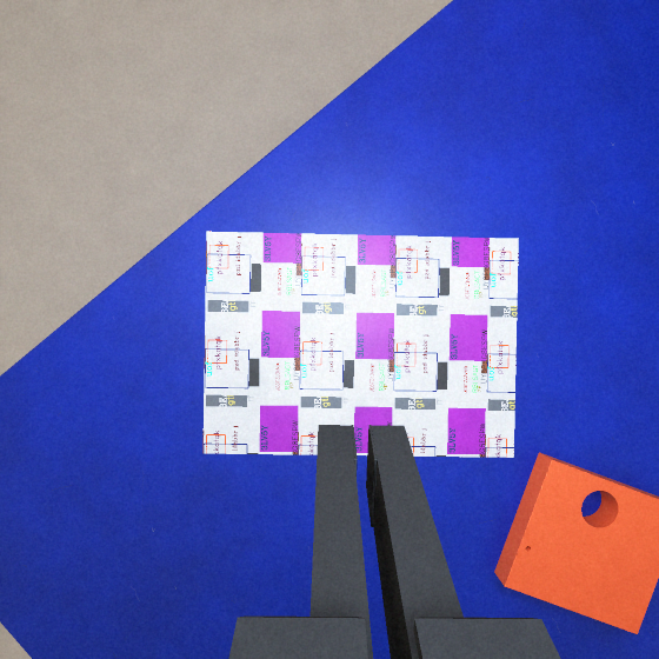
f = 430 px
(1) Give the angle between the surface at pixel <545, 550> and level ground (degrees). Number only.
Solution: 0
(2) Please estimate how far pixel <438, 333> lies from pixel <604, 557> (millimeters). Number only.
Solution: 251
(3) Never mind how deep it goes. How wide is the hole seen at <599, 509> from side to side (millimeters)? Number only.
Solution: 34
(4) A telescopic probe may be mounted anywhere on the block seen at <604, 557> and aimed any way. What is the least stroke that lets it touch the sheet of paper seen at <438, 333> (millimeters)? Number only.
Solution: 21
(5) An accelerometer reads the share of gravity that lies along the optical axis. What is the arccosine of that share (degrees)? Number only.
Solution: 1
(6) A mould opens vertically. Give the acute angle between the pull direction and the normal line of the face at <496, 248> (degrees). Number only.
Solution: 0
